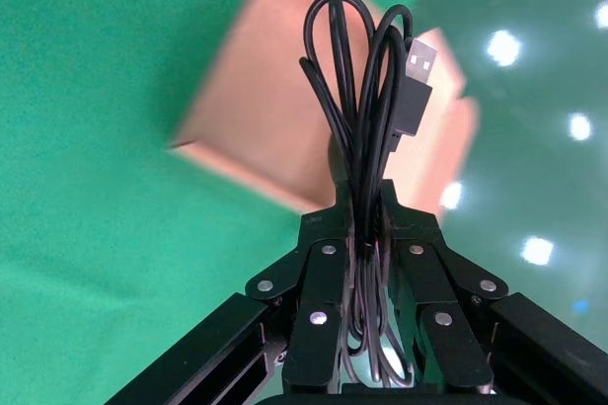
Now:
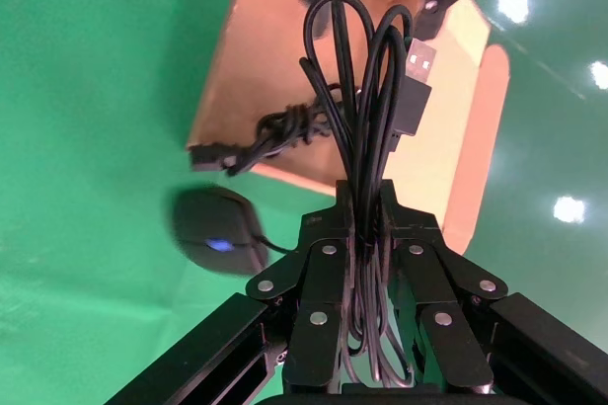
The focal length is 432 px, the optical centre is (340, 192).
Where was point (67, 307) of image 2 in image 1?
[41, 287]
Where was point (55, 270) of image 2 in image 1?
[34, 250]
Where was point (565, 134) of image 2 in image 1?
[534, 179]
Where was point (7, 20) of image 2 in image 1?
[23, 15]
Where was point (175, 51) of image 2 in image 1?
[175, 61]
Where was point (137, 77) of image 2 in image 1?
[136, 81]
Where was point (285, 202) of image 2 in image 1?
[261, 211]
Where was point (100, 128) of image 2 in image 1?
[95, 124]
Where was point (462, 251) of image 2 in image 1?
hidden
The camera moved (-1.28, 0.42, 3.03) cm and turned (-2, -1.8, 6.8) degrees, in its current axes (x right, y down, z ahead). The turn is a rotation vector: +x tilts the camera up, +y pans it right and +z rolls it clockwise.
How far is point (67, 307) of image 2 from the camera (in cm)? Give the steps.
Match in image 1: (41, 287)
Lens distortion: small
With the camera's turn undone = (41, 287) rotated by (2, 1.8, -6.8) degrees = (75, 302)
Disparity in x = 75 - 67 = 8 px, too small to triangulate
Estimated depth ≈ 34.0 cm
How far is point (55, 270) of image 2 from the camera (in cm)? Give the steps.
Match in image 1: (34, 250)
Lens distortion: small
With the camera's turn undone = (34, 250) rotated by (2, 1.8, -6.8) degrees = (63, 268)
Disparity in x = 63 - 55 = 8 px, too small to triangulate
Estimated depth ≈ 33.5 cm
